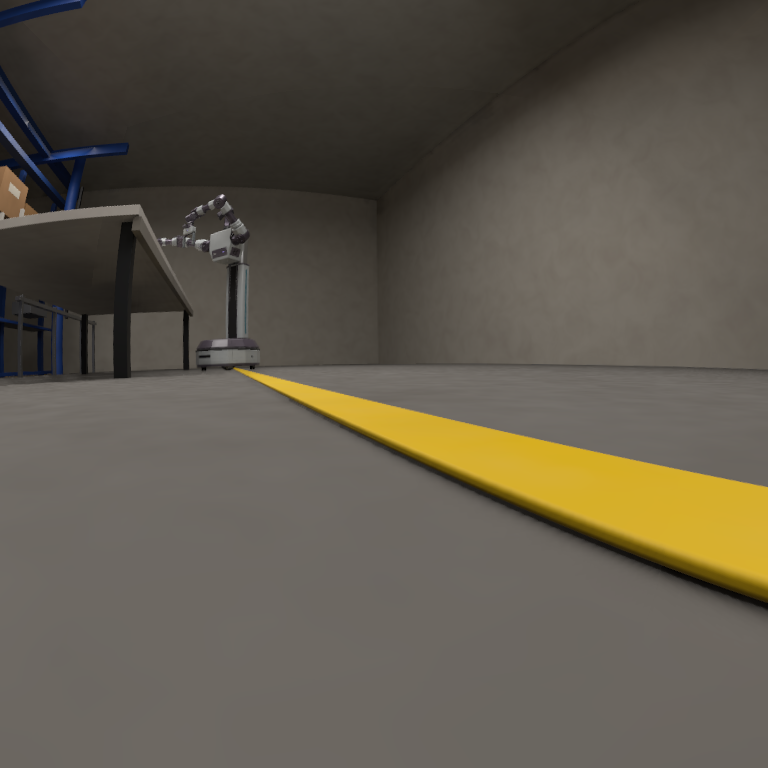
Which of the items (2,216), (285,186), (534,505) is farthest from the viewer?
(285,186)

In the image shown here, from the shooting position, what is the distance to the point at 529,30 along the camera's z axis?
129.00 inches

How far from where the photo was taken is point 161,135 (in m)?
5.368

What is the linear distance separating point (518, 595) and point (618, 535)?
0.092 ft

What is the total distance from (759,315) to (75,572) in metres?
4.022

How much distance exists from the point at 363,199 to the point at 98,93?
23.916 feet

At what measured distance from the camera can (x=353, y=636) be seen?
5.0 cm

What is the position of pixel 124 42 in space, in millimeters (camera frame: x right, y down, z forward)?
(-3554, -4678, 2780)

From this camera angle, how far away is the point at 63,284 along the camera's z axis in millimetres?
2159

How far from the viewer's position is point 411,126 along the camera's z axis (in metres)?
6.107

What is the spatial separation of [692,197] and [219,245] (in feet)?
14.787

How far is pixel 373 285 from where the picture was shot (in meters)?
9.891

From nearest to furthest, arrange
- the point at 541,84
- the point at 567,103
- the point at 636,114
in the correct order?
the point at 636,114, the point at 567,103, the point at 541,84

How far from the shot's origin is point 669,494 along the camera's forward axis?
8.0 centimetres

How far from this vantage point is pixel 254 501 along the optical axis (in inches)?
4.28

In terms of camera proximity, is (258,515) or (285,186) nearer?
(258,515)

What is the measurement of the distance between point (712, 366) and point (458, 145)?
19.128 ft

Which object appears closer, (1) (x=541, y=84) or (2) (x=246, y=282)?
(2) (x=246, y=282)

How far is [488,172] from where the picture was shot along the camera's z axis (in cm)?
548.1

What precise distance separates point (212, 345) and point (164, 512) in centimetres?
294.7

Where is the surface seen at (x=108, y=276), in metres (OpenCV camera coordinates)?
(-2.021, -0.789, 2.200)

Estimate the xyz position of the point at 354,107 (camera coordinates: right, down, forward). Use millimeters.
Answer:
(-520, -4875, 5457)
